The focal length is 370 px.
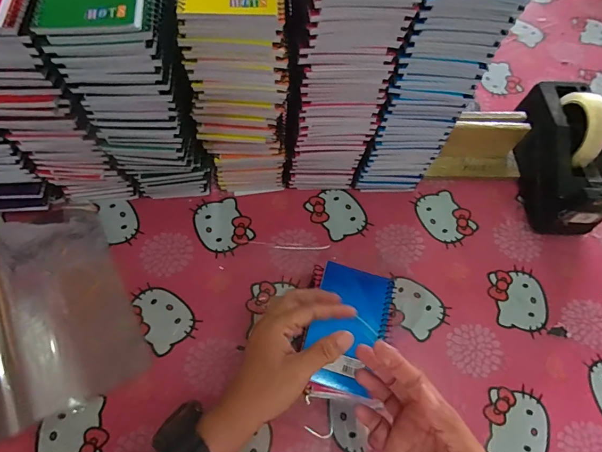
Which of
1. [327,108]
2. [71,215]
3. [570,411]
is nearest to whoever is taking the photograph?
[327,108]

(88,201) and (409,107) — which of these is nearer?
(409,107)

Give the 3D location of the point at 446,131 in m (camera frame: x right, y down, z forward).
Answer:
(0.175, -0.114, 0.454)

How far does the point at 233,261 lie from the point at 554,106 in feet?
1.606

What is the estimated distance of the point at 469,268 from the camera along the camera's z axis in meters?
0.513

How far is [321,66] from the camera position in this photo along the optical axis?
0.355 m

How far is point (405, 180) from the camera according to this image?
53.5cm

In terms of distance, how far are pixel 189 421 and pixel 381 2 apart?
1.181 ft

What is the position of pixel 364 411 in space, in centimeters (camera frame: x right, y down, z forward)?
(5.5, 16.2, 32.5)

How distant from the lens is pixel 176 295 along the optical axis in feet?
1.547

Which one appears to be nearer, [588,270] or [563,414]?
[563,414]

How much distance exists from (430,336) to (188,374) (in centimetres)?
30.1

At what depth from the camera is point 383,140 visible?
458mm

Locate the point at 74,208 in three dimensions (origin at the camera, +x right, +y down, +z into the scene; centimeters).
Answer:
(-31.9, -2.4, 50.9)

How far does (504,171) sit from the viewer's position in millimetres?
573

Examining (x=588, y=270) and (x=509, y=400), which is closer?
(x=509, y=400)

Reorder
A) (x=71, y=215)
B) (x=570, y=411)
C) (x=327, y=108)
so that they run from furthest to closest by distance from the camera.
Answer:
(x=71, y=215) > (x=570, y=411) > (x=327, y=108)

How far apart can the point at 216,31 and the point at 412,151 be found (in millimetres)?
284

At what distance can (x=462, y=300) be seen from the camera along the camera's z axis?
0.492 m

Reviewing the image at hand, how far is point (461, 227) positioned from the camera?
0.538m

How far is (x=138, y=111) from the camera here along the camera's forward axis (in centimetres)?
35.9

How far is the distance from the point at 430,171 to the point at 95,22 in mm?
460

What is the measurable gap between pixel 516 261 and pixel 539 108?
0.222 metres
